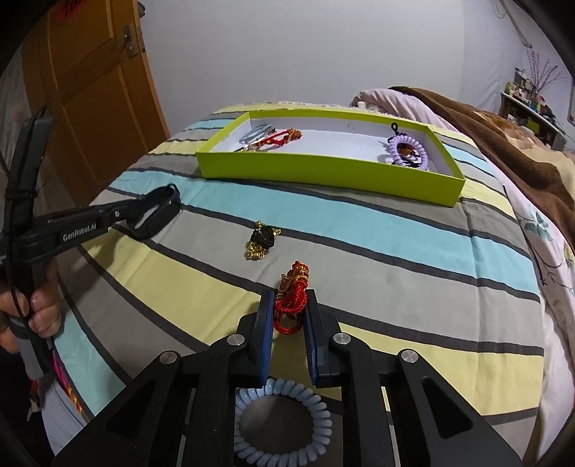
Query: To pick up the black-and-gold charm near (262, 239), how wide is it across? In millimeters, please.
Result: 17 mm.
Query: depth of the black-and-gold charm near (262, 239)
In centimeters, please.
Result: 16 cm.
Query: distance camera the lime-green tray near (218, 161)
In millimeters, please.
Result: 214 mm.
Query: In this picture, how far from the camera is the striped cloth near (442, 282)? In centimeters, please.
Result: 13 cm.
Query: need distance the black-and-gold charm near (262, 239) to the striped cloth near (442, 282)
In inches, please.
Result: 5 in.
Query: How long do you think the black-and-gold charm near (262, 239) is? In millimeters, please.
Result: 27 mm.
